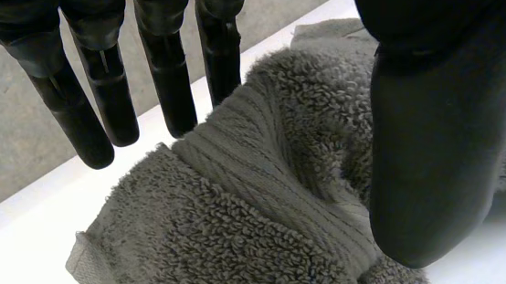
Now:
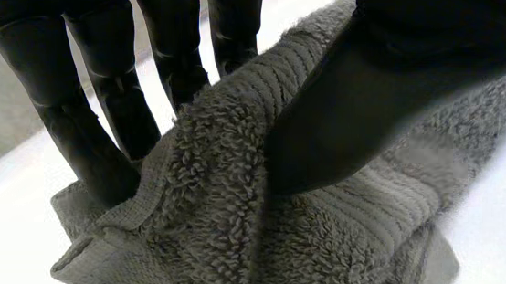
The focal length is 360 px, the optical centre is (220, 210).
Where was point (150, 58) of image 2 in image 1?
hidden
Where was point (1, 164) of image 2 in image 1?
out of view
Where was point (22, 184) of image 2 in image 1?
out of view
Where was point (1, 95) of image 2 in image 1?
out of view
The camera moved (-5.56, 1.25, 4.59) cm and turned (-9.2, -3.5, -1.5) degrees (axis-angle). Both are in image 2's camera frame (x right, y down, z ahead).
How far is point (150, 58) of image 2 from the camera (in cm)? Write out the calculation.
In image 1: hidden, so can't triangulate
Depth: about 62.2 cm
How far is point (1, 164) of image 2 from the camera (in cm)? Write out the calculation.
In image 1: out of view, so can't triangulate
Depth: about 58.6 cm
